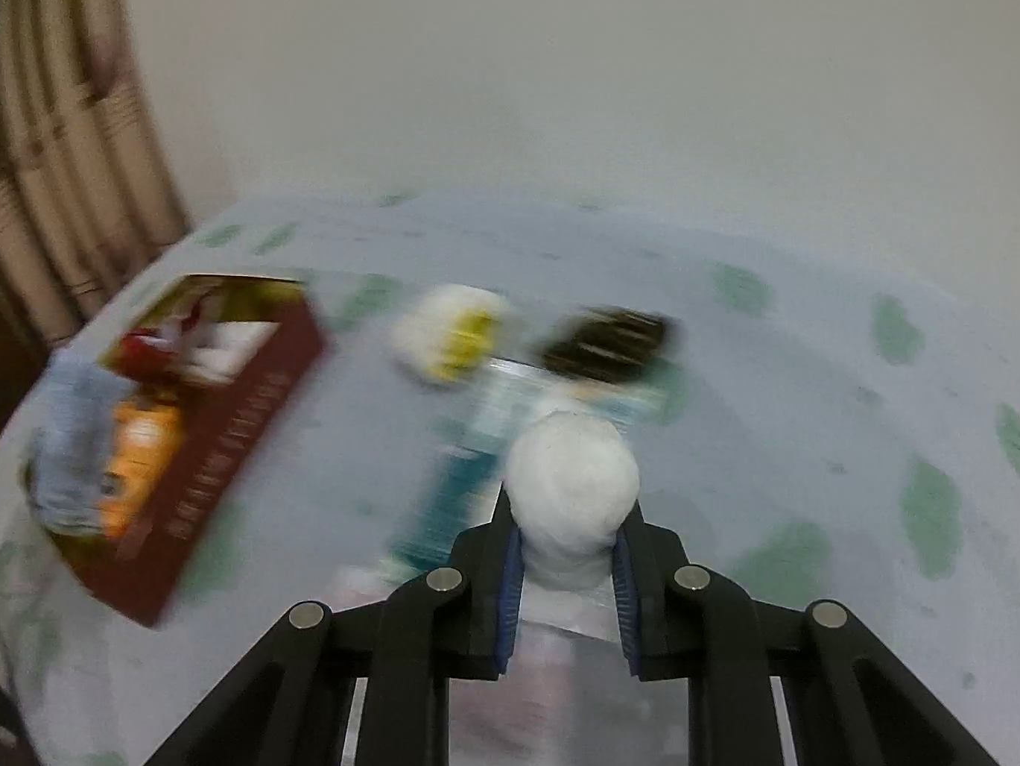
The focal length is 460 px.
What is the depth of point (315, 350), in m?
0.273
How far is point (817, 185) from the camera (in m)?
0.301
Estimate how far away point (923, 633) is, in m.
0.139
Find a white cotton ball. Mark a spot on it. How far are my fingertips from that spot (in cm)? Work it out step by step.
Where the fingertips would meet: at (572, 499), depth ≈ 12.9 cm
White cotton ball: at (571, 477), depth ≈ 9.5 cm
Forward = object depth − fingertip depth = 9.5 − 12.9 = -3.4 cm
Right of the fingertips ≈ 0.0 cm
Down from the fingertips ≈ -1.5 cm
Straight-line distance = √(forward² + right² + down²) = √((-3.4)² + 0.0² + (-1.5)²) = 3.7 cm
